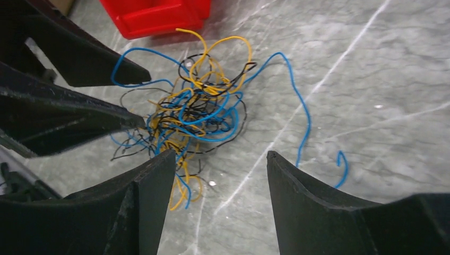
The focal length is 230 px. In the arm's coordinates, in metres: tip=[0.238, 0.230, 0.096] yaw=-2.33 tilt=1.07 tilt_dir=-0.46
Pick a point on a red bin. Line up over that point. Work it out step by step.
Red bin: pixel (144, 18)
Spot straight below the gripper: (267, 155)
Gap right in the image ~ -0.125 m
Gap up in the image ~ 0.155 m
Image right, in the arm's axes = (cos(yaw), sin(yaw)) = (cos(-2.33), sin(-2.33)) = (-0.688, -0.725)
Image up, in the arm's axes = (-sin(yaw), cos(yaw)) = (0.725, -0.688)
Move = gap right * image right + gap up * image up = -0.125 * (-0.688, -0.725) + 0.155 * (0.725, -0.688) = (0.198, -0.016) m
Target = tip + move = (0.238, 0.230) + (0.198, -0.016) = (0.436, 0.214) m
Distance to move = sqrt(0.198**2 + (-0.016)**2) = 0.199 m
Lined up before the move (within 0.02 m)? 0.199 >= 0.02, so no
